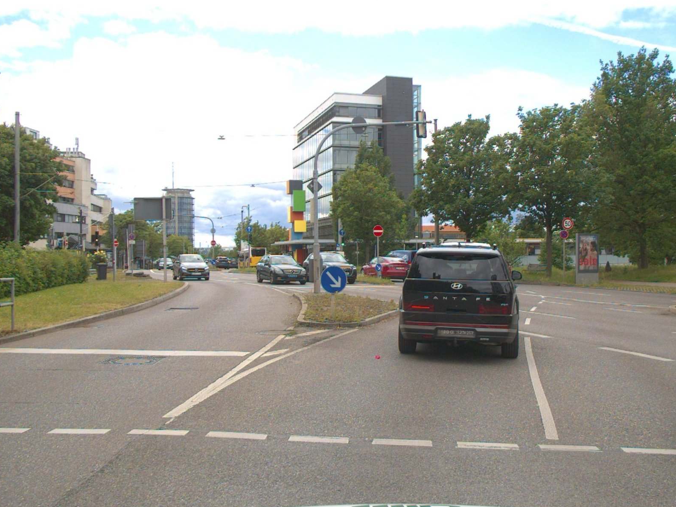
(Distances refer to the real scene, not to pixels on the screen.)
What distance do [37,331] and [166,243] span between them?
1508 centimetres

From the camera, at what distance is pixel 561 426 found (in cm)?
669

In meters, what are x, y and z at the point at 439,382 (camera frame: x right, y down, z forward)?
(1.35, 1.63, 9.11)

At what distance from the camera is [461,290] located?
9573 millimetres

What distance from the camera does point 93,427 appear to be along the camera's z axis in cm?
643

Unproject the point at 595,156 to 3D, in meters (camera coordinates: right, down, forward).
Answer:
(15.63, -5.61, 41.04)

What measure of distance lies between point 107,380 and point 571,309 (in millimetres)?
15849

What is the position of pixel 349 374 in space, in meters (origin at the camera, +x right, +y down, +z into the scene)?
(0.16, 1.58, 9.42)

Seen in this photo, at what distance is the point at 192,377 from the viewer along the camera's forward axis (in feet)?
29.9

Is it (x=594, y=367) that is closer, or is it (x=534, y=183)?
(x=594, y=367)

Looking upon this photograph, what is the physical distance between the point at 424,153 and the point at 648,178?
575 inches

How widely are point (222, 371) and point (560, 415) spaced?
15.4ft

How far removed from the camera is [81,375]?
936 cm

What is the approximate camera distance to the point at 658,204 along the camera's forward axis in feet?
130

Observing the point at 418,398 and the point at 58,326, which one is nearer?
the point at 418,398

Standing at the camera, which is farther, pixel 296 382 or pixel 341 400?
pixel 296 382

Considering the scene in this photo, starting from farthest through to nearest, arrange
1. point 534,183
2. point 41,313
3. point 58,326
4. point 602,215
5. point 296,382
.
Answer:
1. point 602,215
2. point 534,183
3. point 41,313
4. point 58,326
5. point 296,382

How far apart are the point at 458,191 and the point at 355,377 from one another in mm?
34974

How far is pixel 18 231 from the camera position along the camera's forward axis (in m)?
50.3

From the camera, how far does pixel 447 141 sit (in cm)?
4471

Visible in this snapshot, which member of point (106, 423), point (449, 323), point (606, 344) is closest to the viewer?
point (106, 423)

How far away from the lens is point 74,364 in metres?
10.3

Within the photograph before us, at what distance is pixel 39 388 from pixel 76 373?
1.23m
